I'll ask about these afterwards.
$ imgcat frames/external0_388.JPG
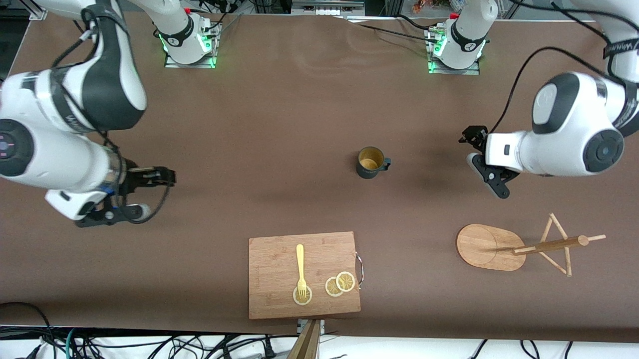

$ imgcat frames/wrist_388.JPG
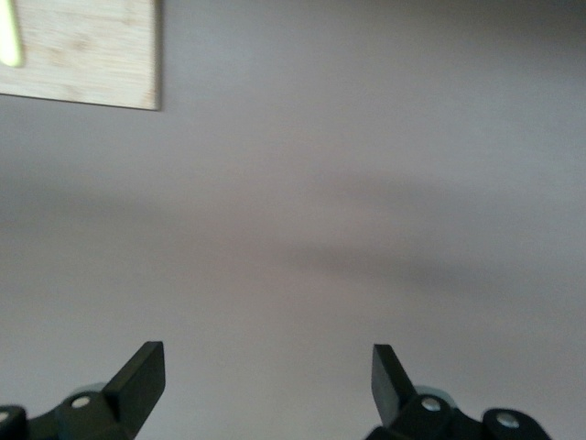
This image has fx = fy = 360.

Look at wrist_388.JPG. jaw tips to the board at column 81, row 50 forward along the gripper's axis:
268 mm.
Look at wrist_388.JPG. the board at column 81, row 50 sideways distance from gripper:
231 mm left.
